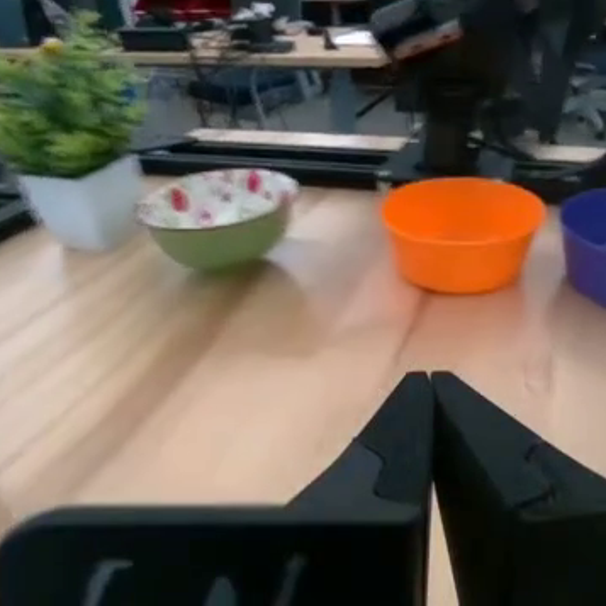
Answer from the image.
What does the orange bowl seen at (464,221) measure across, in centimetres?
9.4
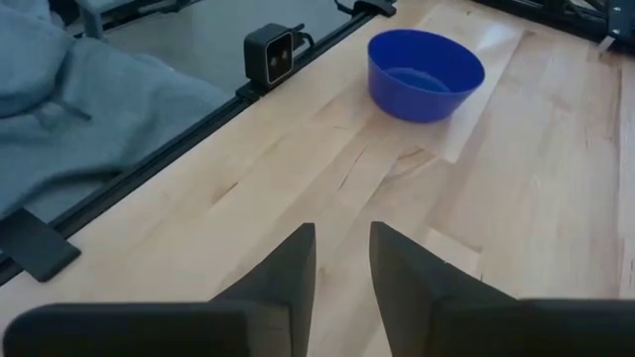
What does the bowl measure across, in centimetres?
11.5
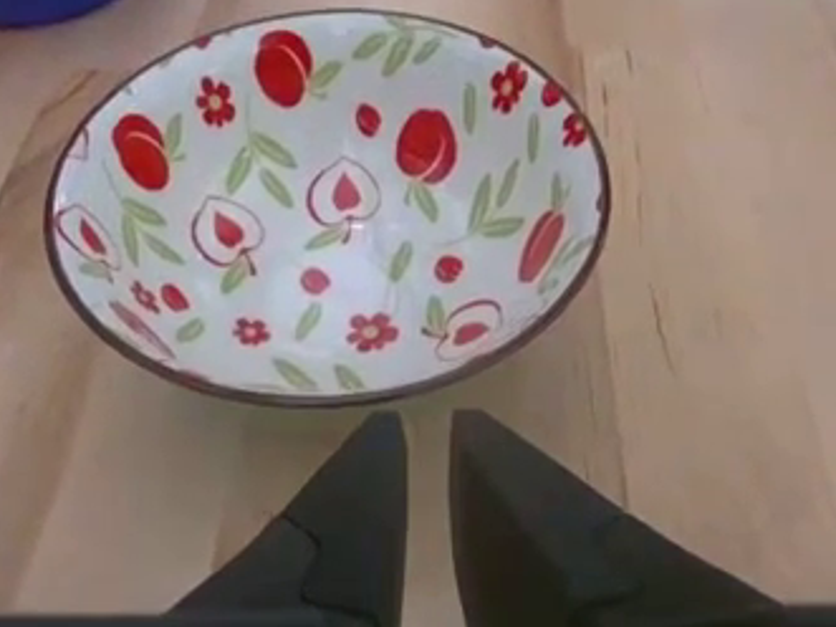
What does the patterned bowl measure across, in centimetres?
11.7
